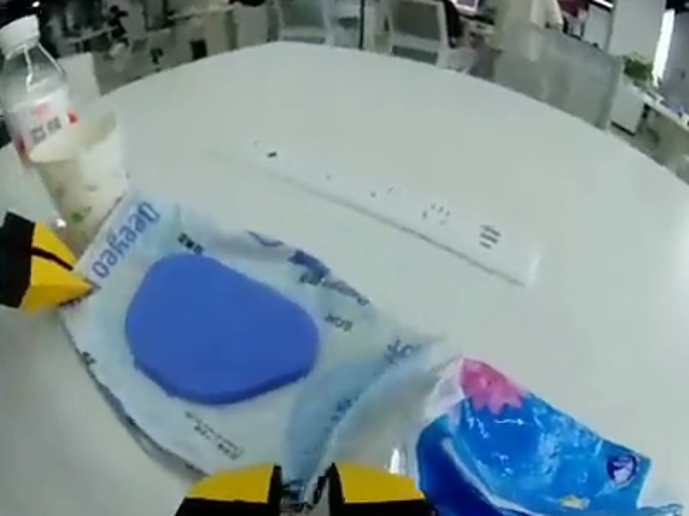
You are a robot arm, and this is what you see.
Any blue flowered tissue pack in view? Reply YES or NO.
YES
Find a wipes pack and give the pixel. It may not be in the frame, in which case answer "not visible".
(216, 328)
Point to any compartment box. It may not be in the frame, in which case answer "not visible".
not visible
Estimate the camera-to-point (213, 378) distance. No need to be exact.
roughly 142 mm
